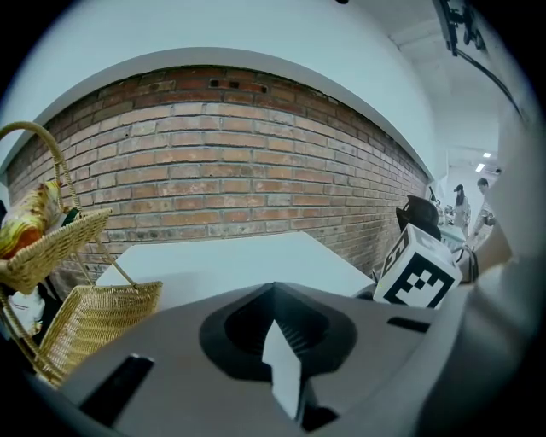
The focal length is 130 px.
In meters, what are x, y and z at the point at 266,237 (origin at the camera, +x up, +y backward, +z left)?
(-0.081, -0.561, 0.022)

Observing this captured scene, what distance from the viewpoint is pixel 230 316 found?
5.8 centimetres

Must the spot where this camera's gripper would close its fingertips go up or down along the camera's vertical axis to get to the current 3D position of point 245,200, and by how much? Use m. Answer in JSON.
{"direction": "up", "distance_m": 0.130}

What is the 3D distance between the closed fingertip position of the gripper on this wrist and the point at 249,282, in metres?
0.234

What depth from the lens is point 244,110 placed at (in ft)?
1.319

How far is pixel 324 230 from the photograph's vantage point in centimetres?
71.1

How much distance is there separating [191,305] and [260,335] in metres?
0.059

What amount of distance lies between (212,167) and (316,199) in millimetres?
492

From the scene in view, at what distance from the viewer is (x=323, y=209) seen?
66.3 cm

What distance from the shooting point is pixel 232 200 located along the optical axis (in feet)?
1.616

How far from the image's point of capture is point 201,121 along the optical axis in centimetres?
36.7

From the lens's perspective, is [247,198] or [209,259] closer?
[209,259]

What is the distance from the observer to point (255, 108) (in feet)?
1.352

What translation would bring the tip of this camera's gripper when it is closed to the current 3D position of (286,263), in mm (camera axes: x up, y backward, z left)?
(-85, -281, -38)

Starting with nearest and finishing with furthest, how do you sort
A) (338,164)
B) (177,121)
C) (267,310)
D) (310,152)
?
(267,310) < (177,121) < (310,152) < (338,164)

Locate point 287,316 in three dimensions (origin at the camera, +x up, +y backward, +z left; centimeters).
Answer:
(-7.4, -8.5, -1.2)

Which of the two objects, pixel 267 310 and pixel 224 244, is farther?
pixel 224 244

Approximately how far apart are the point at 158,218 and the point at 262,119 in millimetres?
561

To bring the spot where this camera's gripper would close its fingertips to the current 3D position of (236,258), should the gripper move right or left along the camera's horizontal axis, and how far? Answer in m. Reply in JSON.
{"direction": "left", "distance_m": 0.121}

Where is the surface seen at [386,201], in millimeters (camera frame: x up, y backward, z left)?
(159, -901, -1006)

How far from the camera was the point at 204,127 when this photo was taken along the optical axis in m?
0.378

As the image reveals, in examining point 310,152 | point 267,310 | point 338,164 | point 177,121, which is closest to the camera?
point 267,310

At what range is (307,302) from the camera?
7.0 cm

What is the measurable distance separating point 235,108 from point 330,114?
0.469m

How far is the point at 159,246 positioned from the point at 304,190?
2.197ft

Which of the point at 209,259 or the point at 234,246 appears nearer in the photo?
the point at 209,259

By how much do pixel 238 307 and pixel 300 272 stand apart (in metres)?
0.318
